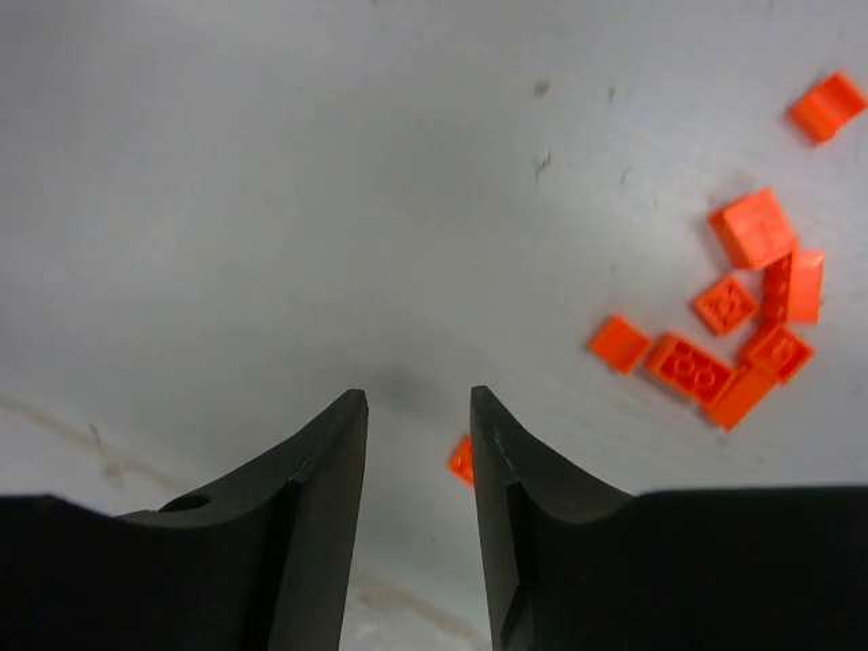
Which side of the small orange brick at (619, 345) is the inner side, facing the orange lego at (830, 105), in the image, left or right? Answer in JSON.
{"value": "right"}
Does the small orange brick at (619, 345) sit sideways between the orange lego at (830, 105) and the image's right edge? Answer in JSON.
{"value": "no"}
